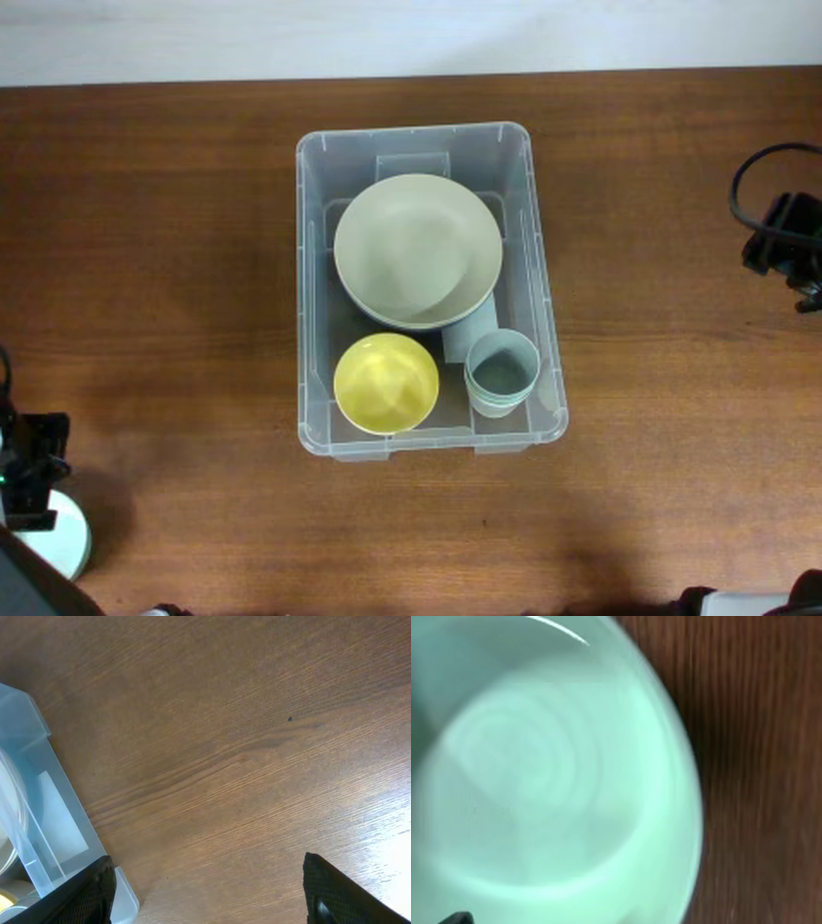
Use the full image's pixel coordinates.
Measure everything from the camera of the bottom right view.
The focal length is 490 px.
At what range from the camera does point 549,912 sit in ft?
0.502

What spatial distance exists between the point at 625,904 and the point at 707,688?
6.5 cm

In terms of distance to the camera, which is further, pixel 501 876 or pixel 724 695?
pixel 501 876

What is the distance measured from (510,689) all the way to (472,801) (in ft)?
0.123

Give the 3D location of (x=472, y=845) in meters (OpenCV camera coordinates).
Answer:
(-0.044, 0.024, 0.159)

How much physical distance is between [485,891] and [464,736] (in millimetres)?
49

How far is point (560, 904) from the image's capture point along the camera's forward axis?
6.05 inches

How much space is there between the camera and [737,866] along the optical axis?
0.149 m

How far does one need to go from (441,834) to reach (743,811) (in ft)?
0.305

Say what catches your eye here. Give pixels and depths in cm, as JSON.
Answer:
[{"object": "mint bowl", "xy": [437, 749], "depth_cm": 15.3}]

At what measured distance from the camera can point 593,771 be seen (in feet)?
0.483

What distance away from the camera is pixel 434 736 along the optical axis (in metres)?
0.152

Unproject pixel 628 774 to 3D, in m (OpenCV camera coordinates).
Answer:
(0.004, 0.001, 0.144)

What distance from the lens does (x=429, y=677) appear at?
145 mm

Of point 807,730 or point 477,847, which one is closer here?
point 807,730

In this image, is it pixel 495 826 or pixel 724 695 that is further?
pixel 495 826

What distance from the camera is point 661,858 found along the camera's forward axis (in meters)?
0.138

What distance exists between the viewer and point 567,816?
0.501 ft
